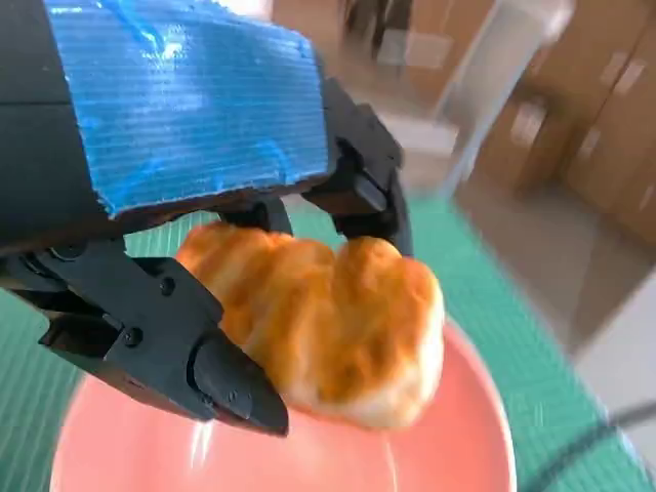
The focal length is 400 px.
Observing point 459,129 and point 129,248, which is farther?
point 459,129

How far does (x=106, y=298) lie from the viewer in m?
0.07

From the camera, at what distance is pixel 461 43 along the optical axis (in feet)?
6.85

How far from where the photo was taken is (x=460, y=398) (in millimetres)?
213

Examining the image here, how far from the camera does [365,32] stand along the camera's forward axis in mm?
2948

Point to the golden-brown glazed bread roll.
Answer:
(329, 328)

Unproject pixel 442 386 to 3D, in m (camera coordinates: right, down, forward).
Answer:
(0.066, 0.079, 0.228)

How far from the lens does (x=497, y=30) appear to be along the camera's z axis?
95.8cm

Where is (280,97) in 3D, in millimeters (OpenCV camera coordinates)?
(-9, -29, 77)

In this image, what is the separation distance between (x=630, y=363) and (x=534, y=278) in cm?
60.1

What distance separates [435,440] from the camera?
225 mm

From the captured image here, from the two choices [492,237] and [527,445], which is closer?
[527,445]

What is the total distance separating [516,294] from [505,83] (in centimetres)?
60.0

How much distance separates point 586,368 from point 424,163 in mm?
620

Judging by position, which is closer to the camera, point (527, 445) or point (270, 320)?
point (270, 320)

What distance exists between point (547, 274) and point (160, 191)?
5.332ft

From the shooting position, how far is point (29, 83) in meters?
0.05

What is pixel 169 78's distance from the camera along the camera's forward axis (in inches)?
2.38
